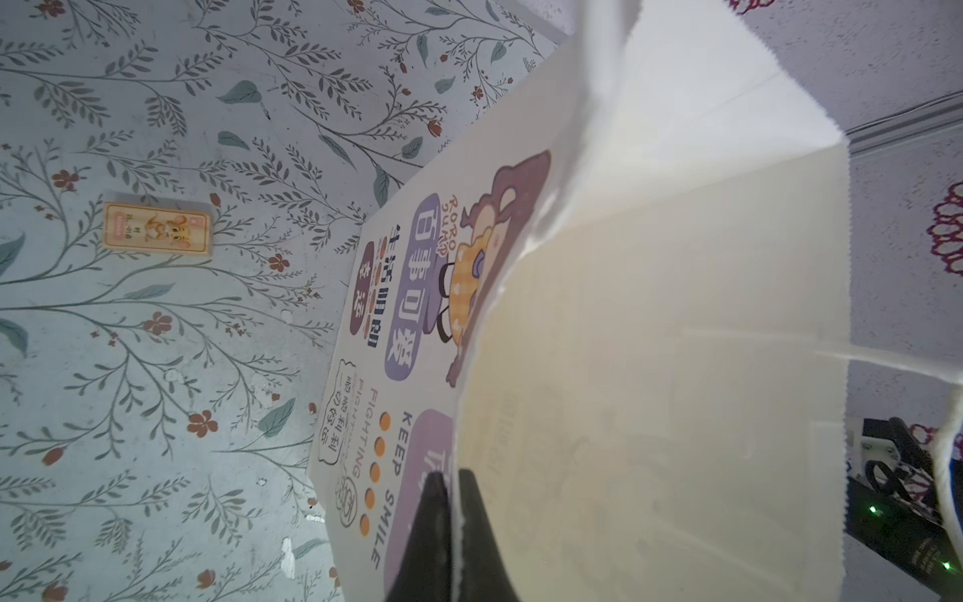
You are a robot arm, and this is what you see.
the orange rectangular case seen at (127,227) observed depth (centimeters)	23.5
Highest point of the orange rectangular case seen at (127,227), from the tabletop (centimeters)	1.5
